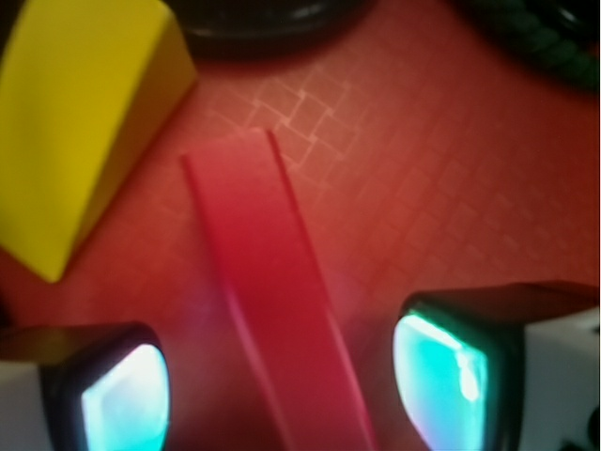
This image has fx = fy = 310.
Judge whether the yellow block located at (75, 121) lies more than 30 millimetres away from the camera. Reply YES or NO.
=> YES
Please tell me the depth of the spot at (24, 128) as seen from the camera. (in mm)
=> 61 millimetres
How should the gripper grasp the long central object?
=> Across its narrow width, gently.
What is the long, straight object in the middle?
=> It is a long red block or bar.
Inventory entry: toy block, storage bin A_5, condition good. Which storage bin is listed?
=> The listed storage bin is A_5.
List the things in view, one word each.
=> Blocks, gripper, cable, surface
